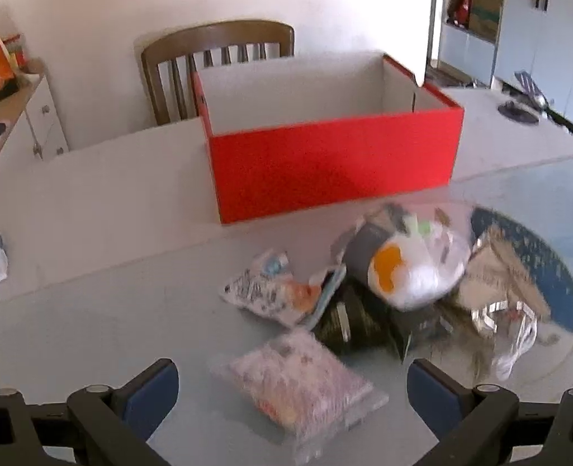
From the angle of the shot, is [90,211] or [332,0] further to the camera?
[332,0]

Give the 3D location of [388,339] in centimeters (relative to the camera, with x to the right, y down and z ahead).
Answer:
(7.7, 8.0, 30.4)

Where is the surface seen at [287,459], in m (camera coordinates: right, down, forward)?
(0.000, 0.152, 0.254)

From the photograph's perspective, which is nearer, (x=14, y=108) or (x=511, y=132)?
(x=511, y=132)

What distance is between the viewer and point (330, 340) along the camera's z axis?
0.304 metres

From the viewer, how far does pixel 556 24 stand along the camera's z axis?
1.660 metres

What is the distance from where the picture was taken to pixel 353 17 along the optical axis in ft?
3.516

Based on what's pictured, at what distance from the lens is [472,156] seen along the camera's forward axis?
20.26 inches

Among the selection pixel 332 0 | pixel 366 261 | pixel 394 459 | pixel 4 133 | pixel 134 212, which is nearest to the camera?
pixel 394 459

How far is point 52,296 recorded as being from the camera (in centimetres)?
37.4

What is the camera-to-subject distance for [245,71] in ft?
1.765

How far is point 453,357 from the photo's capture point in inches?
12.01

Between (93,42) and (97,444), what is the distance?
1.248 m

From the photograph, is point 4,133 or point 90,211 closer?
point 90,211

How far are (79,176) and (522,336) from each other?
572mm

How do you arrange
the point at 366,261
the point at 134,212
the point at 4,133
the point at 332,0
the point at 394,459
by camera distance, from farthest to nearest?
the point at 332,0 > the point at 4,133 > the point at 134,212 > the point at 366,261 > the point at 394,459

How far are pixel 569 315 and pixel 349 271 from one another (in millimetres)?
215

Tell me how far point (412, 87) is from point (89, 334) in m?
0.468

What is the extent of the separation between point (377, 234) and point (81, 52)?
1115 millimetres

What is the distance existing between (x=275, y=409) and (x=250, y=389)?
0.022m

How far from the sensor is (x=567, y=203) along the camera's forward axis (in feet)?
1.412

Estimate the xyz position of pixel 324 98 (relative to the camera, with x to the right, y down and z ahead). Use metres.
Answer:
(0.053, -0.193, 0.575)

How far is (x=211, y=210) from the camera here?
1.510 ft
